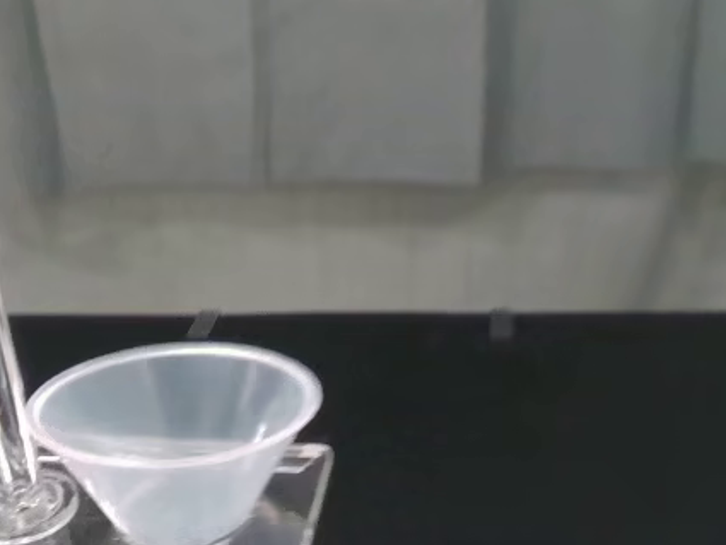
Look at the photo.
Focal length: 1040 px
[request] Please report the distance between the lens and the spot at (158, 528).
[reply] roughly 12.0 in
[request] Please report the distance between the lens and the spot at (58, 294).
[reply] roughly 49.5 in
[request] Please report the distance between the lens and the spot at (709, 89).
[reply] roughly 42.2 in
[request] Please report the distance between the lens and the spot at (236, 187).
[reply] roughly 45.3 in
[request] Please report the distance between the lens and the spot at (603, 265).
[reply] roughly 47.1 in
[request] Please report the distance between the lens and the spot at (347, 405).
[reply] roughly 29.1 in
